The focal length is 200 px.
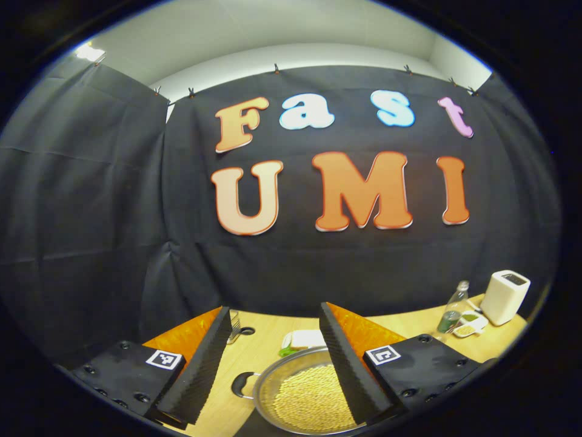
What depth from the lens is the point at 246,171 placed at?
772 mm

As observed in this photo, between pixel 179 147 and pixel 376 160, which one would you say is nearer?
pixel 376 160

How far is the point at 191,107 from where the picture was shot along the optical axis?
0.832 meters

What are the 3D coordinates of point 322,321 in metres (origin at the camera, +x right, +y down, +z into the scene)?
(0.024, 0.080, 0.115)

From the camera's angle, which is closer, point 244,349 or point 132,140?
point 244,349

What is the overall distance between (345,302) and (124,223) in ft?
3.298

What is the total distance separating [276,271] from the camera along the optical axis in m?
0.753

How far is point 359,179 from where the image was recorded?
65.7cm

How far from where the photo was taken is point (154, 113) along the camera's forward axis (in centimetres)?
79.4

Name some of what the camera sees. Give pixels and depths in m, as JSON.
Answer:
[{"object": "pale wooden table", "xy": [261, 355], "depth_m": 0.469}]

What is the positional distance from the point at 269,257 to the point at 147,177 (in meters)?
0.769

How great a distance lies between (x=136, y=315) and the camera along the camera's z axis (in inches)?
21.68

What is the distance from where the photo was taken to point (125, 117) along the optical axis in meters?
0.577

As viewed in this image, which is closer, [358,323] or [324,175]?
[358,323]

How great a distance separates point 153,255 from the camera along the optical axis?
745 millimetres

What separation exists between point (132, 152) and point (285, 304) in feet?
3.611

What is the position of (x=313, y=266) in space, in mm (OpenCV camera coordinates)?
(90, 207, 715)

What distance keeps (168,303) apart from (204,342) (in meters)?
0.980
